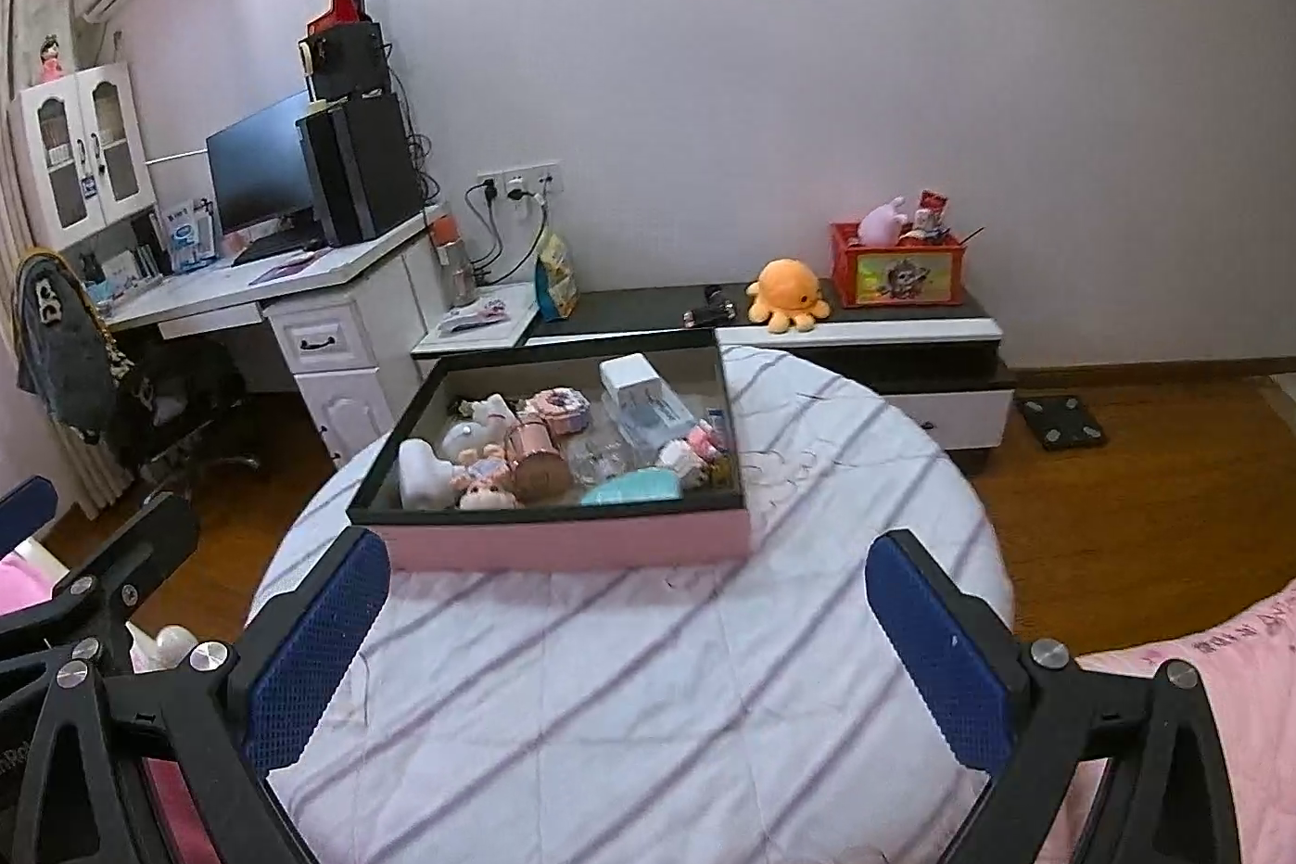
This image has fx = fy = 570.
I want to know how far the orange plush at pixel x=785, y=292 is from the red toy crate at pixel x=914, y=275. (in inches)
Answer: roughly 13.8 in
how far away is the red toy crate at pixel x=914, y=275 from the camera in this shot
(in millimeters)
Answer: Maybe 1273 mm.
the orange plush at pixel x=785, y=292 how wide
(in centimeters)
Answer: I'd say 16.2 cm.
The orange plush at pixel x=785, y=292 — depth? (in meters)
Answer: The depth is 1.273 m.
